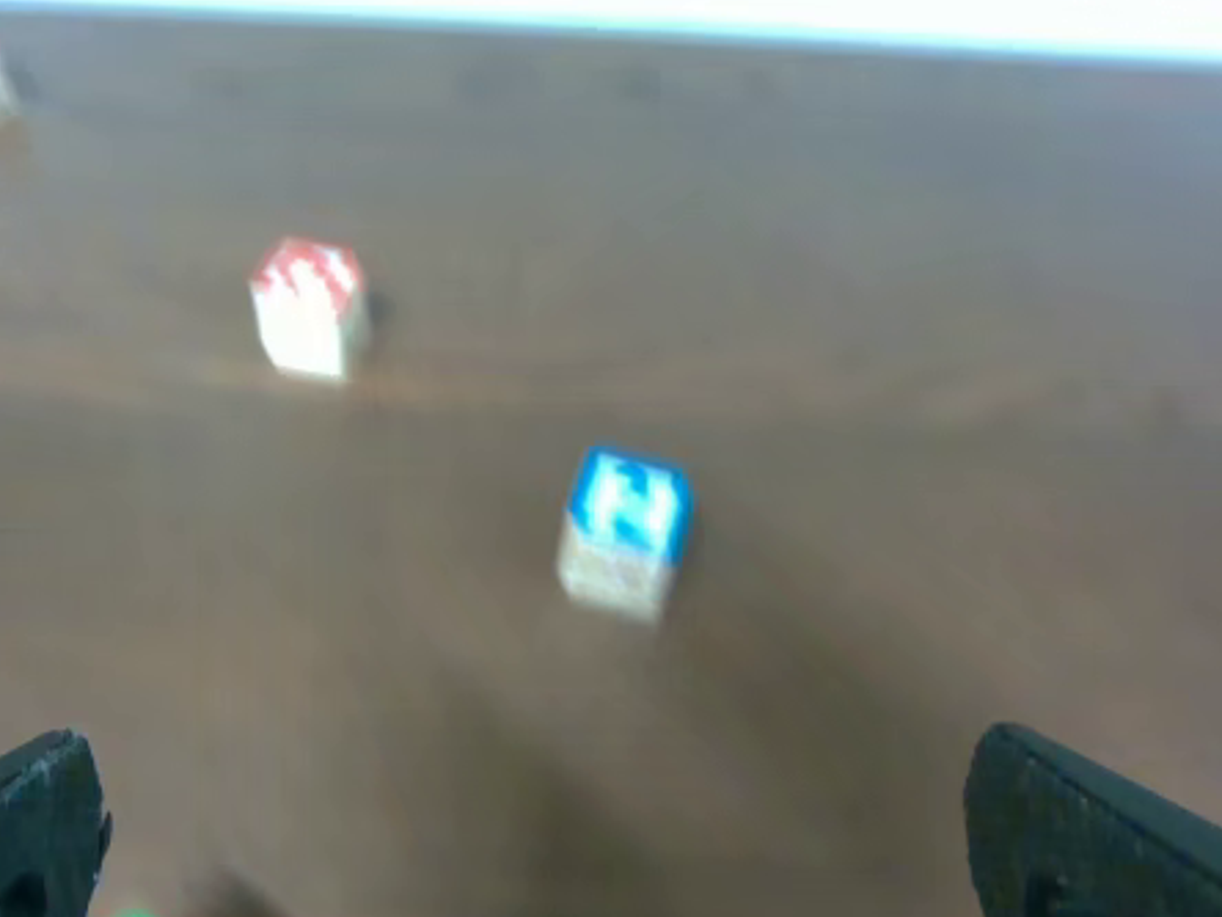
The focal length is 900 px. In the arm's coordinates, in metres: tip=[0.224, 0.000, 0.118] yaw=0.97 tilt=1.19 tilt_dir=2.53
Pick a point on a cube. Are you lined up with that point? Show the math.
Cube: pixel (628, 505)
Where the gripper would land, going straight down: below the picture
Gap right in the picture ~ 0.034 m
Gap up in the picture ~ 0.129 m
Picture right, in the arm's axes = (cos(yaw), sin(yaw)) = (cos(0.97), sin(0.97)) = (0.565, 0.825)
Picture up, in the arm's axes = (-sin(yaw), cos(yaw)) = (-0.825, 0.565)
Move = gap right * picture right + gap up * picture up = 0.034 * (0.565, 0.825) + 0.129 * (-0.825, 0.565) = (-0.087, 0.101) m
New position = tip + move = (0.224, 0.000) + (-0.087, 0.101) = (0.137, 0.101) m
Distance to move = sqrt((-0.087)**2 + 0.101**2) = 0.133 m
Lined up (within 0.02 m)? 0.133 >= 0.02, so no
